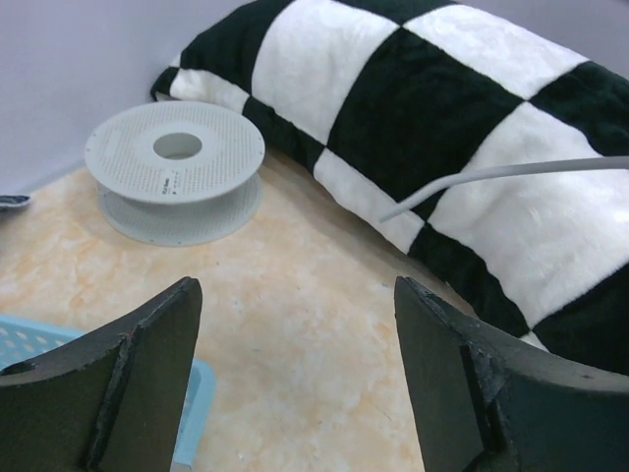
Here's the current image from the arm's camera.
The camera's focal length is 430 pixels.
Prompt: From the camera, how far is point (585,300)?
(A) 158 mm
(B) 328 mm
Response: B

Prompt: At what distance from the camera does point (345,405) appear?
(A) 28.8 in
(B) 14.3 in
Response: B

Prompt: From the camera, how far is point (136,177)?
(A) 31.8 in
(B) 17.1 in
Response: B

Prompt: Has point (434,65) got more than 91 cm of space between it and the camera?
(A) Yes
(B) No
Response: B

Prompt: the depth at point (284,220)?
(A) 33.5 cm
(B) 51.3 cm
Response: B

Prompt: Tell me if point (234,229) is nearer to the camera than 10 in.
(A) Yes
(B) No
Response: B

